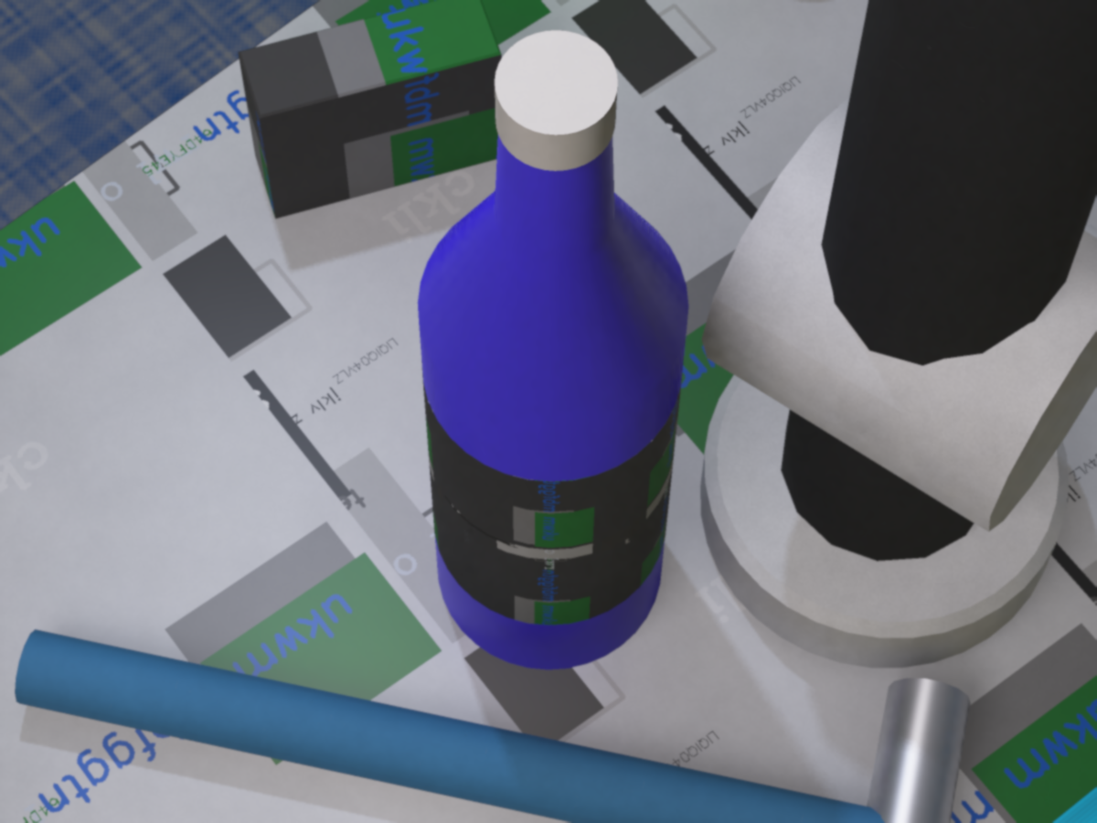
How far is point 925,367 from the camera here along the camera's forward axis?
815mm

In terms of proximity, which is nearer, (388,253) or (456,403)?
(456,403)

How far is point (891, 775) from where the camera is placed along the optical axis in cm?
91.9

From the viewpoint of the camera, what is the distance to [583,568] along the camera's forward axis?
2.905ft

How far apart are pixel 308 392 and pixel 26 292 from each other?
0.356 feet

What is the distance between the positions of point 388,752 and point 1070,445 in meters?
0.262

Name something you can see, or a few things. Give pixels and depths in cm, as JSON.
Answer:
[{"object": "box", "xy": [372, 103], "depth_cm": 98.7}]

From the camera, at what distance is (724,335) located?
84.7cm

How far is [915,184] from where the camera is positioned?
73.8 cm

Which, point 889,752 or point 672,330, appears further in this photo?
point 889,752

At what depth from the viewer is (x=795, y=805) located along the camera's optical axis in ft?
2.999

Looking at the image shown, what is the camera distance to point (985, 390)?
0.809 meters

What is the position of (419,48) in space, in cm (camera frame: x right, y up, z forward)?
(-4.4, 12.4, 98.4)

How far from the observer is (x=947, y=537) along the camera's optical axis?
93.4cm

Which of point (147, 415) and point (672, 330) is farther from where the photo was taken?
point (147, 415)

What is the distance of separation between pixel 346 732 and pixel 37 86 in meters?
0.287

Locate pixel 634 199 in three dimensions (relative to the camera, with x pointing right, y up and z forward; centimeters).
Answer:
(3.1, 7.6, 103.9)

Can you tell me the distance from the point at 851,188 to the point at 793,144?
279 mm
